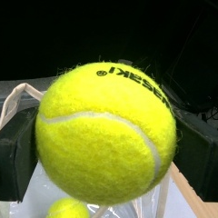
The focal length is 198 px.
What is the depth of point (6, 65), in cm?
117.3
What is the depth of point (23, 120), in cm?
8.5
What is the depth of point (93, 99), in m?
0.073
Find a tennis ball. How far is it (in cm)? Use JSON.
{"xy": [104, 134], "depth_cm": 7.0}
